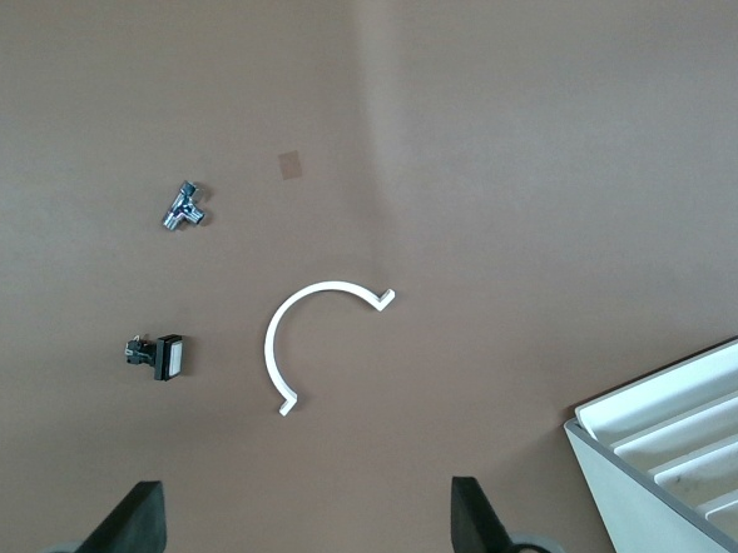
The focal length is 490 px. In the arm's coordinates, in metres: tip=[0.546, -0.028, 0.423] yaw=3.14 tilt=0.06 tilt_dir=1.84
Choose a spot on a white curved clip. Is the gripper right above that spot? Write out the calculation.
White curved clip: pixel (341, 287)
Spot straight below the gripper: (327, 307)
Gap right in the picture ≈ 0.017 m
Gap up in the picture ≈ 0.024 m
Picture right, in the arm's axes = (cos(yaw), sin(yaw)) = (cos(3.14), sin(3.14)) = (-1.000, 0.002)
Picture up, in the arm's axes = (-sin(yaw), cos(yaw)) = (-0.002, -1.000)
Move = gap right * picture right + gap up * picture up = 0.017 * (-1.000, 0.002) + 0.024 * (-0.002, -1.000) = (-0.017, -0.024) m
New position = tip + move = (0.546, -0.028) + (-0.017, -0.024) = (0.529, -0.052) m
Length of the move = sqrt((-0.017)^2 + (-0.024)^2) = 0.029 m
Lined up (within 0.02 m)? 0.029 >= 0.02, so no
